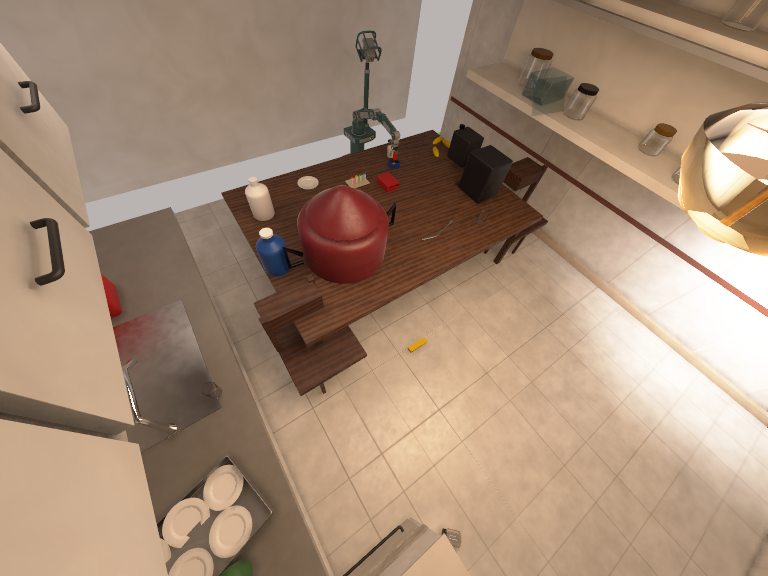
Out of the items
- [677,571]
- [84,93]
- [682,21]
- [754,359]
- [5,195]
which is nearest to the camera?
[5,195]

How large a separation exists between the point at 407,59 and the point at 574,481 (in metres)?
5.62

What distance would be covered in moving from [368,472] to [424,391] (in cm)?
78.3

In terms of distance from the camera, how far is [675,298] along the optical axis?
9.595 ft

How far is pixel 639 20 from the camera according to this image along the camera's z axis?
1883 mm

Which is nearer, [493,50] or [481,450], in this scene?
[481,450]

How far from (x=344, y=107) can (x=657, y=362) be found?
511.5 centimetres

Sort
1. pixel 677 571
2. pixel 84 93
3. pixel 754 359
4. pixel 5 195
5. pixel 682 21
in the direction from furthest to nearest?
pixel 84 93 → pixel 754 359 → pixel 677 571 → pixel 682 21 → pixel 5 195

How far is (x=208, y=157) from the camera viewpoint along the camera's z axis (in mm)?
3911

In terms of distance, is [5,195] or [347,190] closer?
[5,195]

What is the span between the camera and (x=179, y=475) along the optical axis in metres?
1.41

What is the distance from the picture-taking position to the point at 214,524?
1.31 metres

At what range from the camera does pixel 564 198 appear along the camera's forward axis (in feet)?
11.18

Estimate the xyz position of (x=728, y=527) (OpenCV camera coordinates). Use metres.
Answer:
(2.652, 1.843, 2.256)

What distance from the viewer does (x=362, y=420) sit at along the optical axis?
245.1cm

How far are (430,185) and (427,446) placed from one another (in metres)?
2.43

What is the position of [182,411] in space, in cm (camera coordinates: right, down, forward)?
(-107.0, 65.6, 155.7)

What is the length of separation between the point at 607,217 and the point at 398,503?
3397 millimetres

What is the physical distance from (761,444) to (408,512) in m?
3.25

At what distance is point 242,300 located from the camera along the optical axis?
2.97m

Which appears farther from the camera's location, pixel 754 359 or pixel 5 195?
pixel 754 359

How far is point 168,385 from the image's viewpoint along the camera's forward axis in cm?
162.2

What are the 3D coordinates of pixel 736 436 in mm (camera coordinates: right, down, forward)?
(3181, 1340, 2646)
